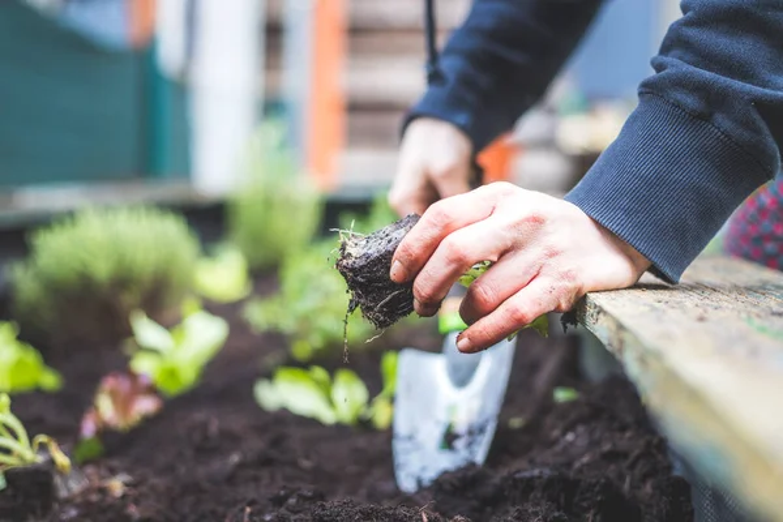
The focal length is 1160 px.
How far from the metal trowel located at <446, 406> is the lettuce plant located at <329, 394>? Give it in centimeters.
Roughly 19.3cm.
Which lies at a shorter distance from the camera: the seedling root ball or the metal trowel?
That would be the seedling root ball.
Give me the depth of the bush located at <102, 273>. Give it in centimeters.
Approximately 125.9cm.
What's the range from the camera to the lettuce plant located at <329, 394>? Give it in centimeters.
About 99.7cm from the camera.
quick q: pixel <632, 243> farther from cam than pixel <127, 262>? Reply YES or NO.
NO.
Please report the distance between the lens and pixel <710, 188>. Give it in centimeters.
64.3cm, roughly.
